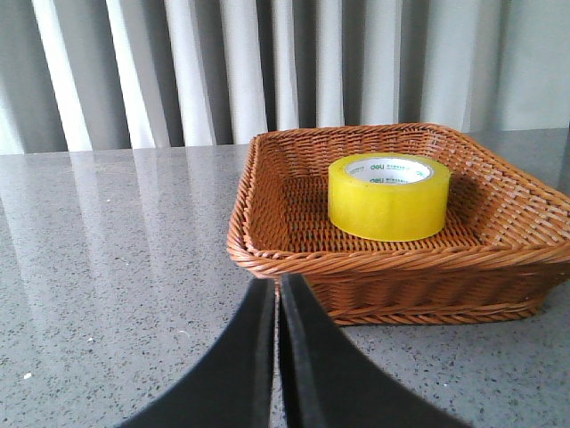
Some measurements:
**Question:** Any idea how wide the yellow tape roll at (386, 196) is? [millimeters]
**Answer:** 105 millimeters, roughly.

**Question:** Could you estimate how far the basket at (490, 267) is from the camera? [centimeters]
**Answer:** It's roughly 24.8 centimeters from the lens.

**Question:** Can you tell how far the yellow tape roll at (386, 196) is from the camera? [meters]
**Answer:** Looks like 0.373 meters.

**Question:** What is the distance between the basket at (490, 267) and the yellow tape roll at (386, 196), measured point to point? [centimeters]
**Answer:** approx 13.4 centimeters

